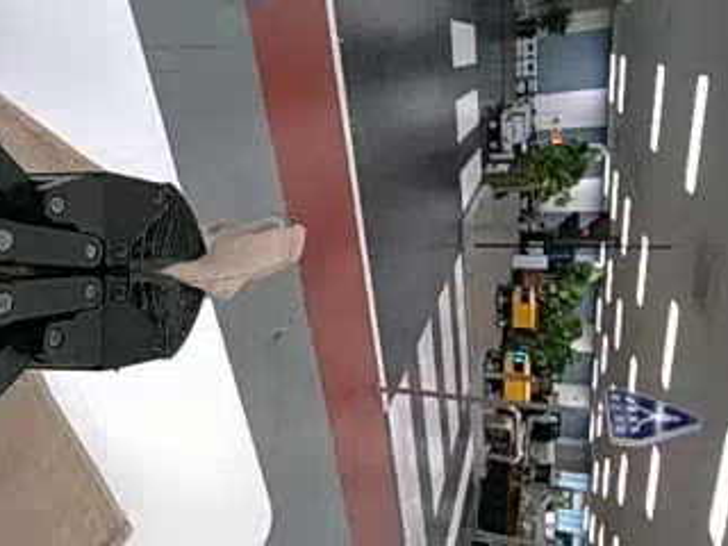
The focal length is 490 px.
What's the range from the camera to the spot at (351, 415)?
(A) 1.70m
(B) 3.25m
(B)

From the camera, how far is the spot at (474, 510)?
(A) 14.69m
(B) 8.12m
(B)

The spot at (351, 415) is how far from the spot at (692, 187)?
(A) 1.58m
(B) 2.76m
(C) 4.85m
(C)

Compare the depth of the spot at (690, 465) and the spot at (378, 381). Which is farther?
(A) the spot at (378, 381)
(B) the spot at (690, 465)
(B)

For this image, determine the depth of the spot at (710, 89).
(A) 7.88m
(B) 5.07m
(B)

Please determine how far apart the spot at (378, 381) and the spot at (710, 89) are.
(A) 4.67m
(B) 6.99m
(A)

